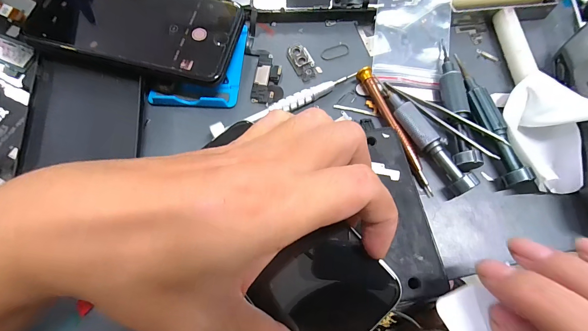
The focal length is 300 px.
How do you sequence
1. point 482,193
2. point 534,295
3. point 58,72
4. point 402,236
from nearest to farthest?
point 534,295
point 402,236
point 482,193
point 58,72

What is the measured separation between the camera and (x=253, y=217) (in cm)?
11.5

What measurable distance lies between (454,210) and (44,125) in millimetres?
296

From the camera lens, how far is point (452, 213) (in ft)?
0.662

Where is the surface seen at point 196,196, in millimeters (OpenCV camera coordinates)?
(-39, 12, 117)

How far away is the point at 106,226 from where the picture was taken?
4.32 inches

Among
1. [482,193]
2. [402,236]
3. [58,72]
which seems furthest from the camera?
[58,72]

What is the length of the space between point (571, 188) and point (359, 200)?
0.171 metres

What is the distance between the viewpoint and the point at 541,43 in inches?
9.86

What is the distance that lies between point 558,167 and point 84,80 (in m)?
0.355

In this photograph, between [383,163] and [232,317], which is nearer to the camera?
[232,317]

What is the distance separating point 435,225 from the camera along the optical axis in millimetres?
199

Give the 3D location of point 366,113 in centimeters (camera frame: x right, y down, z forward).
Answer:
(5.5, -4.0, 23.0)

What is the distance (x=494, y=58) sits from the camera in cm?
23.9

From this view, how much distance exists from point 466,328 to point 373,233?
0.056 metres

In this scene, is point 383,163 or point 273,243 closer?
point 273,243

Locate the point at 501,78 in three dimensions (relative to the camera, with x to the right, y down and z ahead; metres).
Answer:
(0.164, -0.069, 0.236)

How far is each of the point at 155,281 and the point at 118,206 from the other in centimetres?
3.1

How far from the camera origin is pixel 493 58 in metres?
0.240

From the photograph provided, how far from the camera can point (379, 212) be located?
0.142 metres

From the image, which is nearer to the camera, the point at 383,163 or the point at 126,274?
the point at 126,274

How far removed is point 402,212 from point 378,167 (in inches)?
1.28

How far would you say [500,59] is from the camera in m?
0.240
